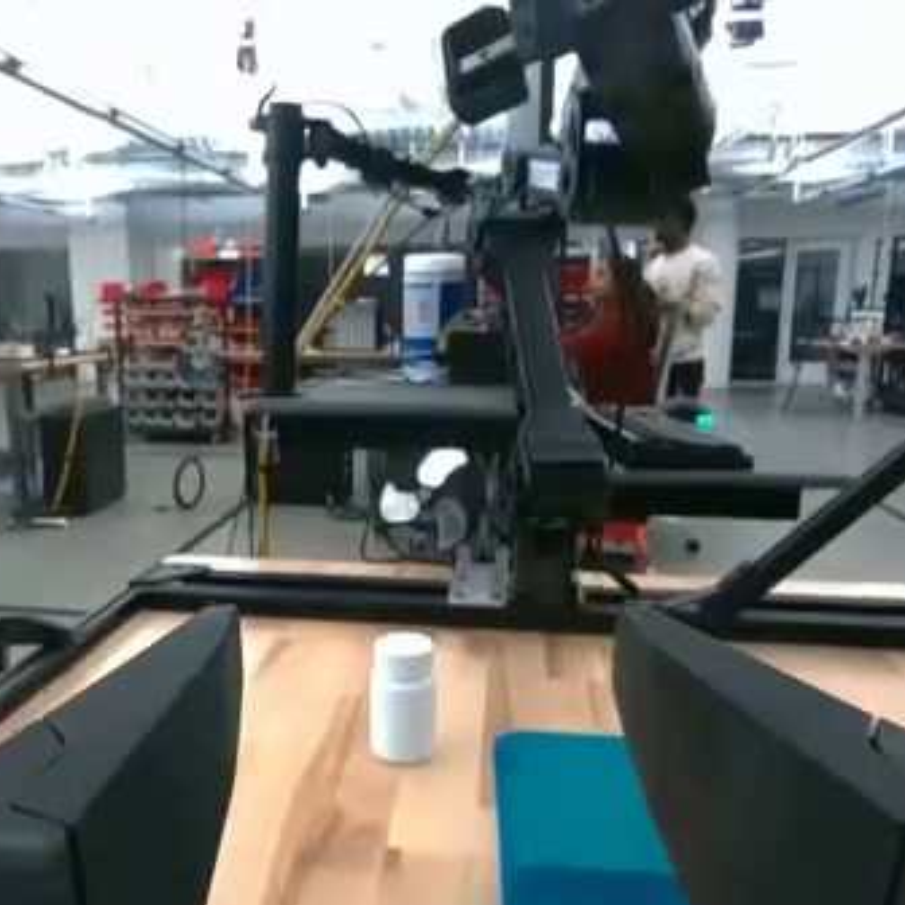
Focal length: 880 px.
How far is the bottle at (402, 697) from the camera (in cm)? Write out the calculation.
True span ~ 7.4 cm
Edges: (402, 634), (402, 763)
Span in pixels = 763 - 634 = 129 px
Depth = focal length * true span / span in pixels = 880 * 7.4 / 129 = 50.5 cm
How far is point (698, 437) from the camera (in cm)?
107.9
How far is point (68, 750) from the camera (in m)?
0.07
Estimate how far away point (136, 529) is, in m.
3.75
